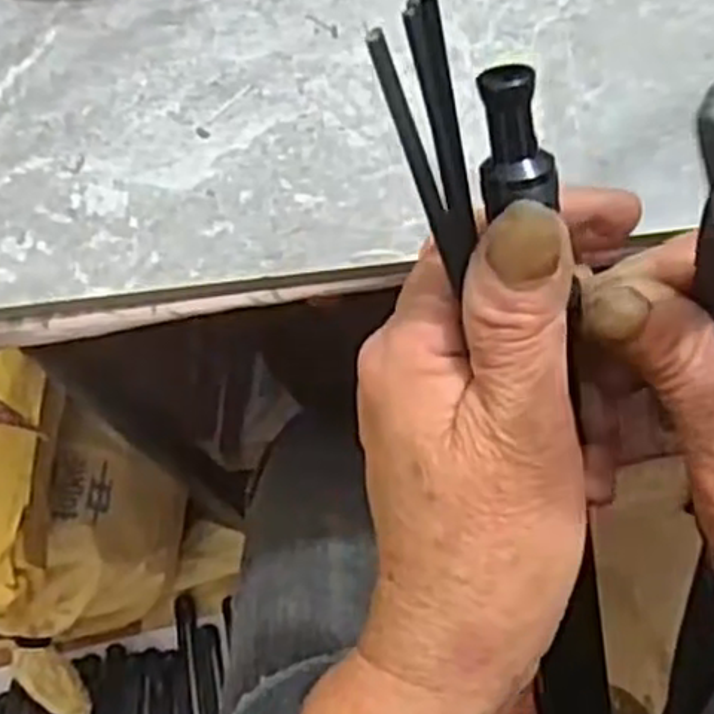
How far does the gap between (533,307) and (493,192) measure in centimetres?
2.9

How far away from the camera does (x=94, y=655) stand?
42.79 inches

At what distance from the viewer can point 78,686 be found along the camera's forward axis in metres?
0.995

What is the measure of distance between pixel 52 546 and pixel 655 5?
742mm

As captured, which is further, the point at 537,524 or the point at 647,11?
the point at 647,11

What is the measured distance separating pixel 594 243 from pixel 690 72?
165 mm

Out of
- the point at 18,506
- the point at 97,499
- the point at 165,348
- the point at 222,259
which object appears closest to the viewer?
the point at 222,259

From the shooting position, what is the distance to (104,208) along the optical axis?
384 mm

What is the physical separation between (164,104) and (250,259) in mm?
81

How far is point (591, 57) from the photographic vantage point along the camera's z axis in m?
0.388

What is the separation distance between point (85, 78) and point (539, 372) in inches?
10.45

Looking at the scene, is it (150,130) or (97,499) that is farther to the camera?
(97,499)

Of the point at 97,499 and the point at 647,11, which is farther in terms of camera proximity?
the point at 97,499

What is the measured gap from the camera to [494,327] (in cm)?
22.4

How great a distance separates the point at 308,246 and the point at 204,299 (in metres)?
0.044

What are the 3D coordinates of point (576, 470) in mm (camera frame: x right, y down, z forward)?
(52, 27, 230)

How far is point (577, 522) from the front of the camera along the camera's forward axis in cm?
23.2

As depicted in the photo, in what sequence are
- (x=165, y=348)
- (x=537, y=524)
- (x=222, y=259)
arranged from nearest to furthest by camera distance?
(x=537, y=524) < (x=222, y=259) < (x=165, y=348)

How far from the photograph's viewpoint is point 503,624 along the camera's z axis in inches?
8.90

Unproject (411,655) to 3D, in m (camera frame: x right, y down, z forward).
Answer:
(0.013, 0.070, 0.234)

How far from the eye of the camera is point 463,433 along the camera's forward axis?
229 mm

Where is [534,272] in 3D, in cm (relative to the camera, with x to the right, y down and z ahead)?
(4.0, -1.9, 21.5)

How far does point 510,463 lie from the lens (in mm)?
224
